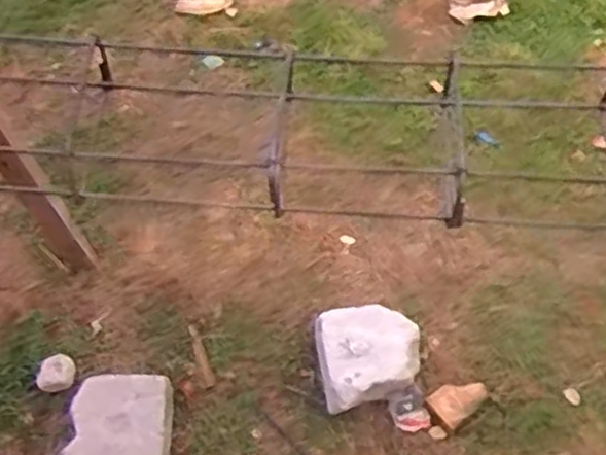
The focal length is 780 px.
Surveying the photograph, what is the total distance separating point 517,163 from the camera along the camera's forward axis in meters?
1.902

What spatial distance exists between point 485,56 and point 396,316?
2.857ft

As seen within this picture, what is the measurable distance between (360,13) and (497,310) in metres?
0.936

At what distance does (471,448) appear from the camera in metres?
1.544

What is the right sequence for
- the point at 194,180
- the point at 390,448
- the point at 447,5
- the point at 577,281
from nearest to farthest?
1. the point at 390,448
2. the point at 577,281
3. the point at 194,180
4. the point at 447,5

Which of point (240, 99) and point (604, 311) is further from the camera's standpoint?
point (240, 99)

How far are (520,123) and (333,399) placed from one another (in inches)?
34.79

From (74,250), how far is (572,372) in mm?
1095

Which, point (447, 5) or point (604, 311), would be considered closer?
point (604, 311)

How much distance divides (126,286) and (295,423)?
0.480m

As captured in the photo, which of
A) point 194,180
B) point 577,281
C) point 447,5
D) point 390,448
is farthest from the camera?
point 447,5

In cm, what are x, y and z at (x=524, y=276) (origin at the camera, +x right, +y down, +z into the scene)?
(48.8, 10.8, 172.6)

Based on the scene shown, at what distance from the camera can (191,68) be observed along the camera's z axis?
2.096m

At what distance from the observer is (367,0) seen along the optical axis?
2.174 m

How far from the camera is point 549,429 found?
5.083 feet

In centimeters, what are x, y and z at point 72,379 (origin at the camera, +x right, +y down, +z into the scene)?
(-46.4, 30.5, 158.0)

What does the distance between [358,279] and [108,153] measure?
695mm

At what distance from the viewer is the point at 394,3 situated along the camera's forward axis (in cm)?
219.6

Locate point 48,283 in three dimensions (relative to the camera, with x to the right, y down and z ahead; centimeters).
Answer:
(-55.6, 12.3, 171.6)

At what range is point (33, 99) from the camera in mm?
2004

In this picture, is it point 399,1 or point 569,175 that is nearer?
point 569,175

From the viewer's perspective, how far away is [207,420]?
5.133 ft

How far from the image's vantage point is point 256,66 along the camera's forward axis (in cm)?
208.1
